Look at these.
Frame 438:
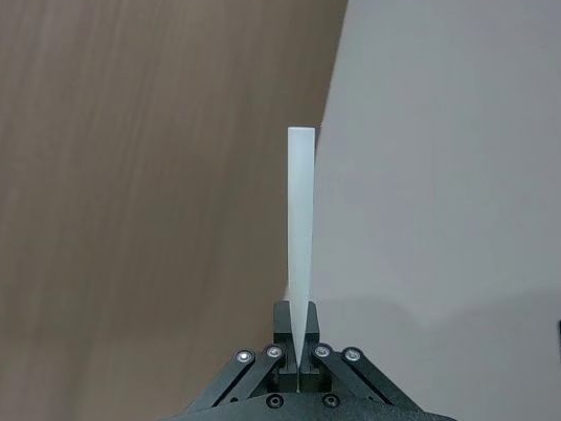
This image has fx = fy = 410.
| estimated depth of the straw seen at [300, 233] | 5.7 in |
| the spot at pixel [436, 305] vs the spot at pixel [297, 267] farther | The spot at pixel [436, 305] |
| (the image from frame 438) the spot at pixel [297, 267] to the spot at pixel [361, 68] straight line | 23.7 in |
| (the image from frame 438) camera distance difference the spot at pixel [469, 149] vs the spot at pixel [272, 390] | 16.8 in |
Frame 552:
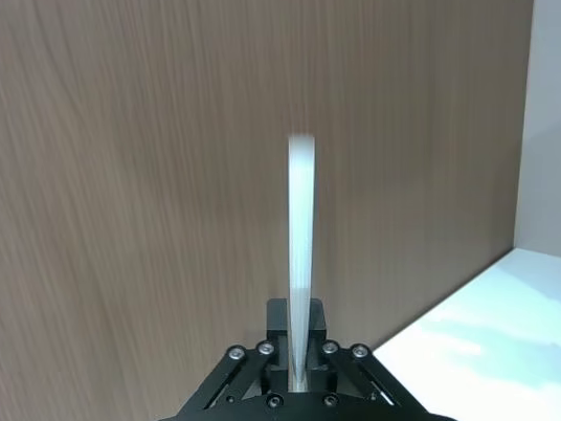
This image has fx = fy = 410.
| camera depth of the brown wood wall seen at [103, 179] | 9.9 in |
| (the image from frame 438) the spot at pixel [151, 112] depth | 16.2 in |
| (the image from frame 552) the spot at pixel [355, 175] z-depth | 16.0 in |
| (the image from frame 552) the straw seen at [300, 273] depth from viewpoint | 5.9 in |
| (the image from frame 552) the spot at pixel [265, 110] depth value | 12.7 in |
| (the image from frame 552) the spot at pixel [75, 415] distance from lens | 10.5 in |
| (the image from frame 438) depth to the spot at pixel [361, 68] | 26.7 in |
